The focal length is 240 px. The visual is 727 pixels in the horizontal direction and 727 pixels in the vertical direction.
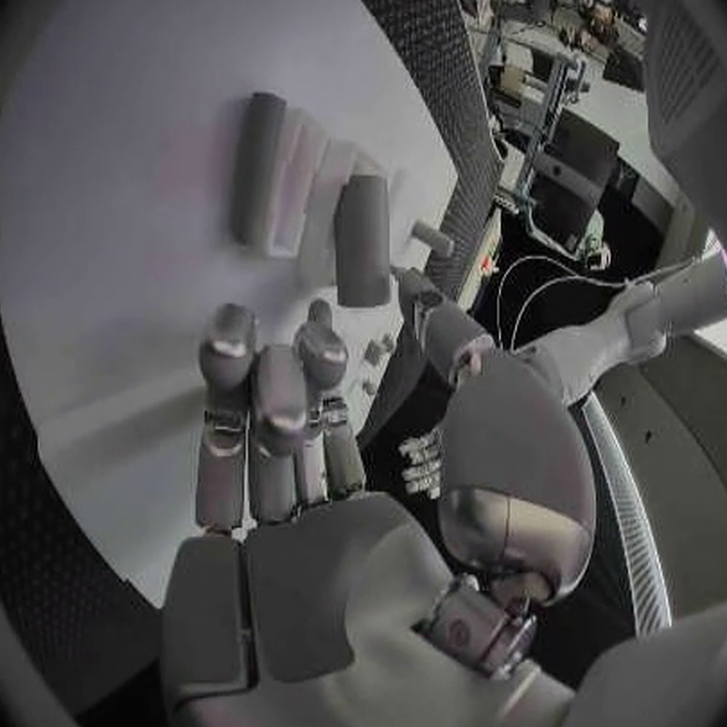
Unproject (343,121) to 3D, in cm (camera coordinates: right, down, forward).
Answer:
(-1.2, -11.0, 10.9)

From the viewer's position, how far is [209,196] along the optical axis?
3.08 inches

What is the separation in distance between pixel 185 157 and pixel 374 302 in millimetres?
106

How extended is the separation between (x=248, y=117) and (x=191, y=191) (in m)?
0.034

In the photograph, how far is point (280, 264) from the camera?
12.9cm

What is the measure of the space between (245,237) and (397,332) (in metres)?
0.284

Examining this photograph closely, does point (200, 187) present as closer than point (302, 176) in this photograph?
Yes

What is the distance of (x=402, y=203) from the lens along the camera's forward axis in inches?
7.89

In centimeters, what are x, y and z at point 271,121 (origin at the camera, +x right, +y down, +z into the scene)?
(-3.7, -7.7, 7.2)

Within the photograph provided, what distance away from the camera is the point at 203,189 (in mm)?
75

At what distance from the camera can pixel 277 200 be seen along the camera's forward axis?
0.095 metres

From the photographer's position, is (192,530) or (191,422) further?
(192,530)

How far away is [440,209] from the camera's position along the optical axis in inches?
10.95

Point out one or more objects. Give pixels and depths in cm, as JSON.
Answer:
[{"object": "grey blocks", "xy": [363, 234], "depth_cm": 12.1}]

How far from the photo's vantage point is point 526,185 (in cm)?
84.0

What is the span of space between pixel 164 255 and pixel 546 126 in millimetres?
1415

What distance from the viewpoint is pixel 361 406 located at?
0.374m

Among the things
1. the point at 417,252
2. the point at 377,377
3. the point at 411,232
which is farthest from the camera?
the point at 377,377
